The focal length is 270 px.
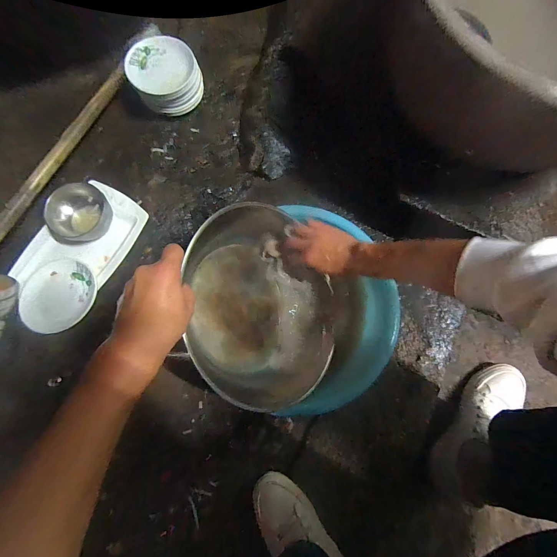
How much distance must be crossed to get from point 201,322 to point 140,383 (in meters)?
0.216

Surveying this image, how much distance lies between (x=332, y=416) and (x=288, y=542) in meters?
0.211

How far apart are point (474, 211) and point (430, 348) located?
29.1 centimetres

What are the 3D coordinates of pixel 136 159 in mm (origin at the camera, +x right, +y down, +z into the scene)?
(-325, -274, 616)

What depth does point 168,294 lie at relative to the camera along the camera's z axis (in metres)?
0.290

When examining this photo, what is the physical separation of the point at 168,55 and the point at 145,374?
0.686 m

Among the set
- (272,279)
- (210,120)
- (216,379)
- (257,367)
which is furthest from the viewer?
(210,120)

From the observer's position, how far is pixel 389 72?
0.566 m

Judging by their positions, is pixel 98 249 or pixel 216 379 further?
pixel 98 249

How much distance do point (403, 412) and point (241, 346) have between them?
1.178 feet

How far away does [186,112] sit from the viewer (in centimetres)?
64.0

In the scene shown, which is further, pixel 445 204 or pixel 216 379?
pixel 445 204

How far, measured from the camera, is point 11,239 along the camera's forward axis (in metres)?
0.569

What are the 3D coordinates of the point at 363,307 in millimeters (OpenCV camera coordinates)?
(178, 62, 565)

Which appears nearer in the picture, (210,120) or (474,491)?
(474,491)

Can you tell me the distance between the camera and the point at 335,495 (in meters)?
0.500

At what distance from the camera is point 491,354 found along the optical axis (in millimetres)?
593

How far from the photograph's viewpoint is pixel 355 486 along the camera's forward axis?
1.677ft

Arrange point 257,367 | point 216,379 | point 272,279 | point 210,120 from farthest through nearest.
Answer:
point 210,120 > point 272,279 > point 257,367 > point 216,379

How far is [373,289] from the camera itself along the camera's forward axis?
21.12 inches

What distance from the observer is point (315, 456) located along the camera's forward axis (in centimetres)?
53.2

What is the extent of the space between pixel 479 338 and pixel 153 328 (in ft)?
2.226

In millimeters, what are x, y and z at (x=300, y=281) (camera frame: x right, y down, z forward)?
(48, 6, 585)
